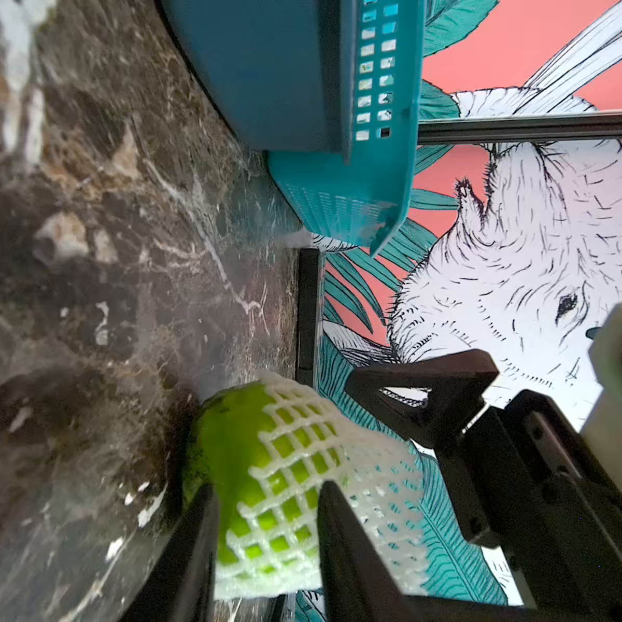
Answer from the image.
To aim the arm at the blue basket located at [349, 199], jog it 6.4 cm right and 3.2 cm up.
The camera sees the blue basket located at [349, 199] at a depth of 26.9 cm.
